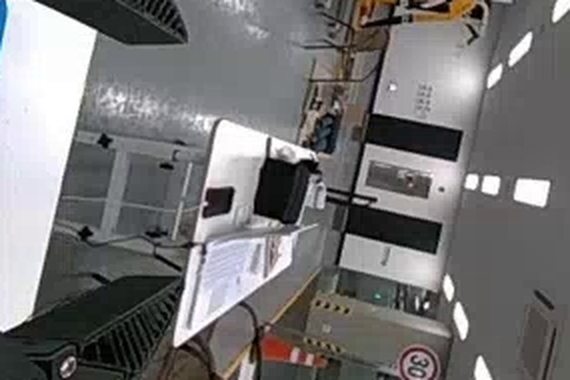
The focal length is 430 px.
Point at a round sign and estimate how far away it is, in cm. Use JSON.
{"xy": [421, 361], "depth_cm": 456.5}
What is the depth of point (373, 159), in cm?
1010.8
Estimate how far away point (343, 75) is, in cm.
590.6
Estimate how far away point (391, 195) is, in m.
10.076
